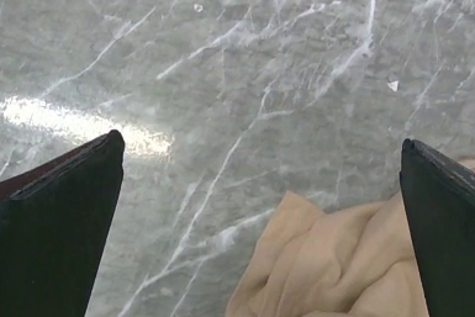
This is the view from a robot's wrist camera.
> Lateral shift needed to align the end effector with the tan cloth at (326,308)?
Right: 3.8 centimetres
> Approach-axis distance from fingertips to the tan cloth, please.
1.5 centimetres
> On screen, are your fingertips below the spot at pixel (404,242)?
No
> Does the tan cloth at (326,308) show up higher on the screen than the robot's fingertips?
No
